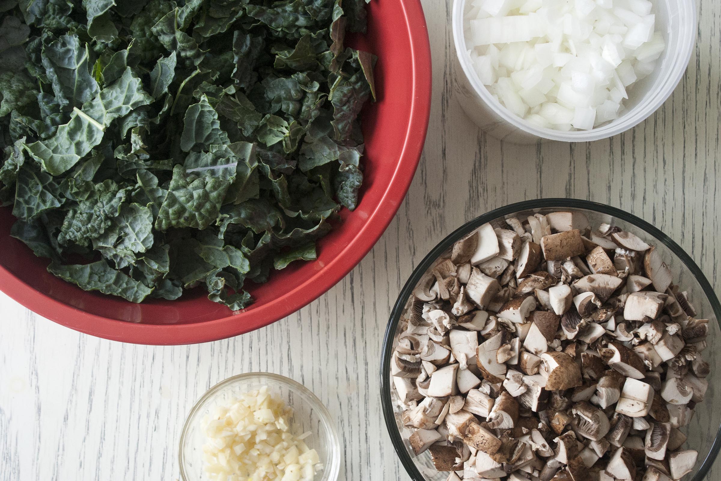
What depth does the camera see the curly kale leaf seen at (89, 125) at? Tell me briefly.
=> 15 in or so.
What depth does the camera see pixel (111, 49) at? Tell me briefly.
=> 15 in or so.
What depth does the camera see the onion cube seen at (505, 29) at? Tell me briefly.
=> 15 in or so.
